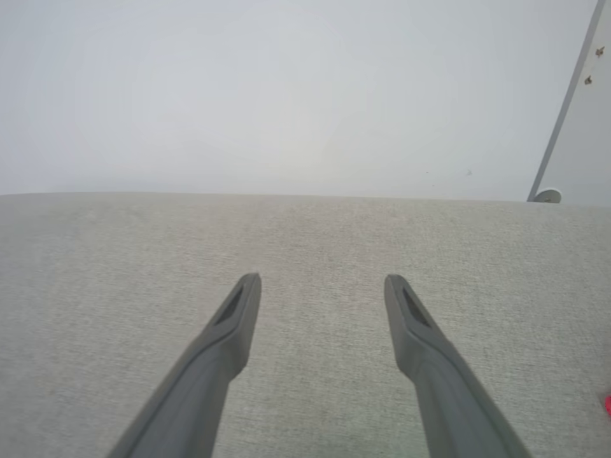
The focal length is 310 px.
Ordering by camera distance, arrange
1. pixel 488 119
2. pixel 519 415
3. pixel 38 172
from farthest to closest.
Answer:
pixel 38 172 > pixel 488 119 > pixel 519 415

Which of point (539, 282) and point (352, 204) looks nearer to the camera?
point (539, 282)

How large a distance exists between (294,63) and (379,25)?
12.4cm

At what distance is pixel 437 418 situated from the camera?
6.6cm

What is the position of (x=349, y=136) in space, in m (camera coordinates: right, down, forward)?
(0.069, -0.147, 0.494)

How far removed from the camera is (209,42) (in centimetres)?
45.1

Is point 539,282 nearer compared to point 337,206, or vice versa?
point 539,282

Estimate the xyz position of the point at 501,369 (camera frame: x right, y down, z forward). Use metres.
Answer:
(0.118, 0.085, 0.181)

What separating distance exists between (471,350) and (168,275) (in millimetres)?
239

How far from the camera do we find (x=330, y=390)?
7.14 inches

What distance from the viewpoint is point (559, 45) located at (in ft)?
1.236

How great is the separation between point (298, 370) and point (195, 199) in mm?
280

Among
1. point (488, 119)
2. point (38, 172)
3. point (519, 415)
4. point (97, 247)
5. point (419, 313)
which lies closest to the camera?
point (419, 313)

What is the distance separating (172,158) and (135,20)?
216mm

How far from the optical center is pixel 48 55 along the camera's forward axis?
50.2 centimetres

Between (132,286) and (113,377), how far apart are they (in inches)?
3.27

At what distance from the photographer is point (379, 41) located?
0.412 metres

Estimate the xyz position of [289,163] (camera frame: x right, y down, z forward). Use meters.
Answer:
(-0.028, -0.113, 0.539)

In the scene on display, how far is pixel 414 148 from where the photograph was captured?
1.596 feet

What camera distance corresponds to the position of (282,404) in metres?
0.178

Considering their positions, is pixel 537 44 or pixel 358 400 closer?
pixel 358 400

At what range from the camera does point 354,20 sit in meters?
0.403

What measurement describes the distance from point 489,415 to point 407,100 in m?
0.461
